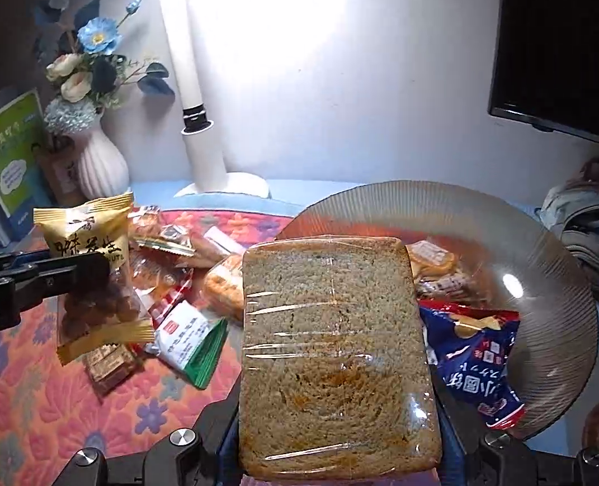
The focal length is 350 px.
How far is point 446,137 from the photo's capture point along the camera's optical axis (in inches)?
16.49

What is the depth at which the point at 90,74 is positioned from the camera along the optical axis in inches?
15.55

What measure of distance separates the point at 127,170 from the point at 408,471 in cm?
62.7

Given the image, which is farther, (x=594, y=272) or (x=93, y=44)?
(x=93, y=44)

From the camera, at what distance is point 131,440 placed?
229 mm

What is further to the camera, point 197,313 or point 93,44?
point 93,44

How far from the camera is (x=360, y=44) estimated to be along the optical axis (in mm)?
376

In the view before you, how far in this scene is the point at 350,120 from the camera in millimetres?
446

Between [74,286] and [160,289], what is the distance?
0.556 ft

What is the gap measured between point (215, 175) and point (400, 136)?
10.44 inches

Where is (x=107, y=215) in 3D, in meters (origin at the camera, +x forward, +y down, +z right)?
(0.181, -0.019, -0.114)

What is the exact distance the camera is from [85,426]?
0.781 ft

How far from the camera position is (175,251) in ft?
1.049

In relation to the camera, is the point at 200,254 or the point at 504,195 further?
the point at 504,195

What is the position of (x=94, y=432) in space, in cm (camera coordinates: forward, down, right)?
(23.4, 16.0, -19.1)

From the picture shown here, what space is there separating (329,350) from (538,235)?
280 millimetres

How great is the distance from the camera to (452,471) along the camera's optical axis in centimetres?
6.5
